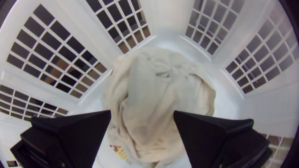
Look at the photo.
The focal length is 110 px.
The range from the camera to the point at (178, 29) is 20.5 cm.
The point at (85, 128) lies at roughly 6.1 cm from the camera.
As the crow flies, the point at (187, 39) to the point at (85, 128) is 24.4 cm.
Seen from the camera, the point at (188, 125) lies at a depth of 7.9 cm.
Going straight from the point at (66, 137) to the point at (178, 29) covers 25.4 cm.
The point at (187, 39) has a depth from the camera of 21.1 cm.
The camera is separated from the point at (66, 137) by 4.1 cm.
